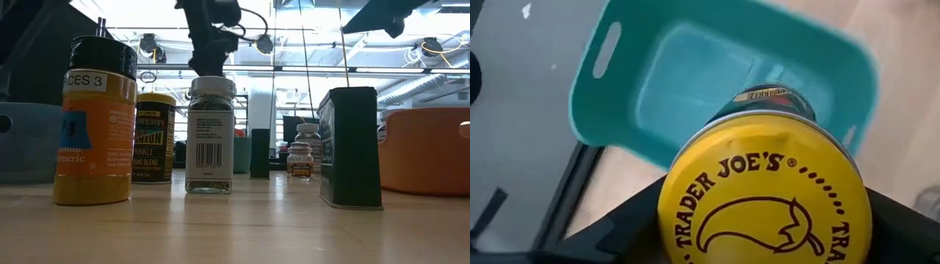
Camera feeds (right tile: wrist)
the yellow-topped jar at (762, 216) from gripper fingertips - 4.1 cm
